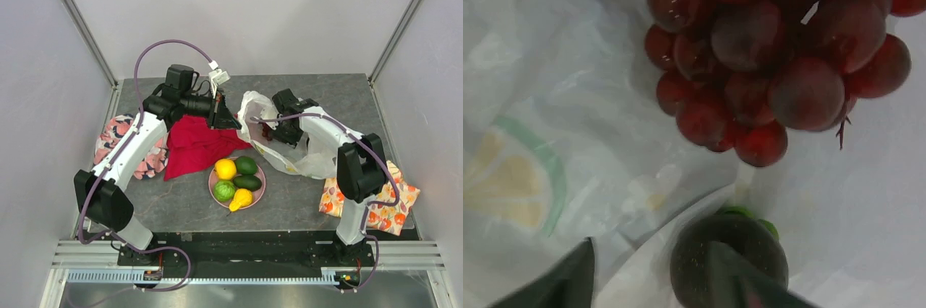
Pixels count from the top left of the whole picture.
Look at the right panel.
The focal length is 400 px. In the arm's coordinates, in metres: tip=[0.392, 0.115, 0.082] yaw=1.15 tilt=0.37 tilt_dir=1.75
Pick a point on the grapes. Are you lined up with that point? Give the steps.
Grapes: pixel (781, 42)
Going straight down, the gripper lands at: (613, 161)
Offset right in the picture ≈ 0.038 m
Offset up in the picture ≈ 0.073 m
Picture right, in the arm's axes = (cos(yaw), sin(yaw)) = (cos(1.15), sin(1.15)) = (0.408, 0.913)
Picture up, in the arm's axes = (-sin(yaw), cos(yaw)) = (-0.913, 0.408)
Move = offset right × picture right + offset up × picture up = 0.038 × (0.408, 0.913) + 0.073 × (-0.913, 0.408) = (-0.051, 0.064) m
New position = tip + move = (0.392, 0.115) + (-0.051, 0.064) = (0.341, 0.179) m
Length of the move = √((-0.051)² + 0.064²) = 0.082 m
Lined up (within 0.02 m)? 0.082 ≥ 0.02, so no
